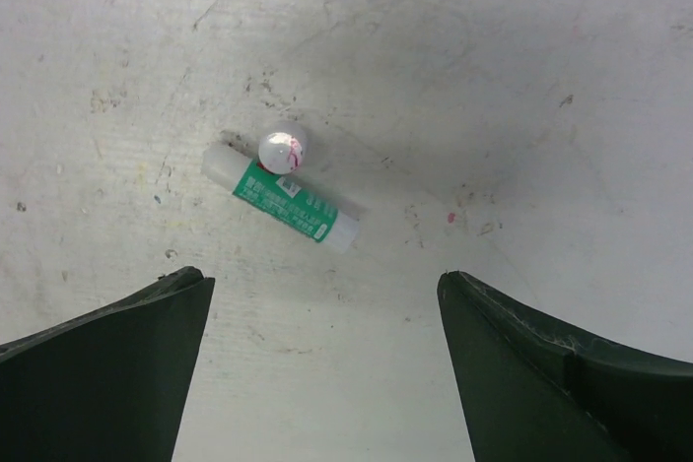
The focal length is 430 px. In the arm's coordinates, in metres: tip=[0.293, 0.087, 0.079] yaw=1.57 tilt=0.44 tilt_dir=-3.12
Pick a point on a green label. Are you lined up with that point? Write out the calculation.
Green label: pixel (277, 196)
Going straight down, the gripper lands at: (325, 212)
Offset right in the image ≈ -0.021 m
Offset up in the image ≈ 0.009 m
Image right, in the arm's axes = (cos(yaw), sin(yaw)) = (cos(1.57), sin(1.57)) = (0.001, 1.000)
Image up, in the arm's axes = (-sin(yaw), cos(yaw)) = (-1.000, 0.001)
Move = offset right × image right + offset up × image up = -0.021 × (0.001, 1.000) + 0.009 × (-1.000, 0.001) = (-0.009, -0.021) m
Target = tip + move = (0.293, 0.087) + (-0.009, -0.021) = (0.284, 0.066) m
Length of the move = √((-0.009)² + (-0.021)²) = 0.023 m
Lined up (within 0.02 m)? 0.023 ≥ 0.02, so no
